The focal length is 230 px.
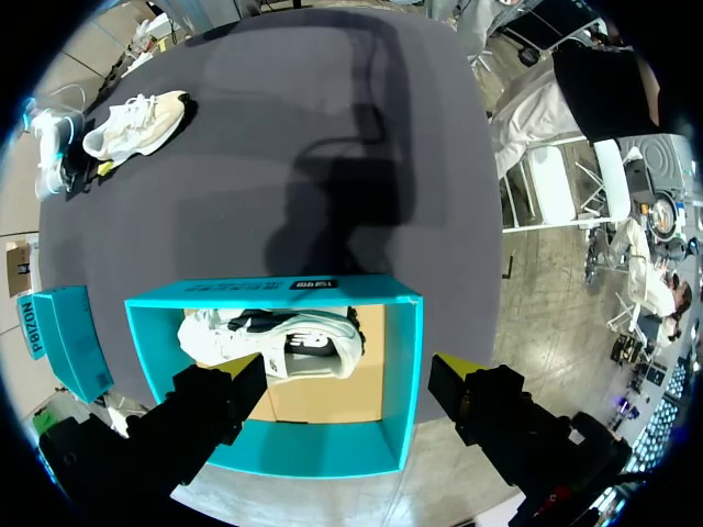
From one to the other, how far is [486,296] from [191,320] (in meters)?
0.507

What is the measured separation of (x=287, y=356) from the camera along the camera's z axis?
0.307m

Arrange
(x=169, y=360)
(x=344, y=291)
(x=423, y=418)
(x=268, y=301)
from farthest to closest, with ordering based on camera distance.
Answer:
(x=423, y=418) > (x=169, y=360) > (x=344, y=291) > (x=268, y=301)

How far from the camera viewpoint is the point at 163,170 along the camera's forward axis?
12.02 inches

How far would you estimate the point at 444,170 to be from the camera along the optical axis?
0.349m

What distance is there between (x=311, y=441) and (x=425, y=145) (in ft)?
1.831

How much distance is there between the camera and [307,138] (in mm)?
325

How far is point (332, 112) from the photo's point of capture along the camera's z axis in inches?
12.69

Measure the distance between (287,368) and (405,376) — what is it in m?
0.153

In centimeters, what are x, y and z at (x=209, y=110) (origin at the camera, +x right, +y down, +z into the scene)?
(-26.3, -29.7, 29.9)

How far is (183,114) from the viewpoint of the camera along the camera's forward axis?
0.293 meters

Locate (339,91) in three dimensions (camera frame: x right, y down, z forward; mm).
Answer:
(-17, -307, 317)

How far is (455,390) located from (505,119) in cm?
102.6

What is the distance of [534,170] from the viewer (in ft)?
2.346

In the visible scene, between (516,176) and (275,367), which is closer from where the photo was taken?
(275,367)

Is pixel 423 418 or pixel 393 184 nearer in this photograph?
pixel 393 184

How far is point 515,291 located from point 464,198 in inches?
51.35

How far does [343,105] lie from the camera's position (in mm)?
322

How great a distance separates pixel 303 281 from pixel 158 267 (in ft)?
0.979

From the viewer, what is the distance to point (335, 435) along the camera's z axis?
0.350 m

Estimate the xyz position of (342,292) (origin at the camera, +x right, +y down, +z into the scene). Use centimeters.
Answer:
(-0.8, 2.5, 24.0)

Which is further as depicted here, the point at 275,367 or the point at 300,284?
the point at 300,284

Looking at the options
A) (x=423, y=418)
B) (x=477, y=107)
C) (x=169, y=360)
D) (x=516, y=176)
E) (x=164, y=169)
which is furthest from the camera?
(x=516, y=176)
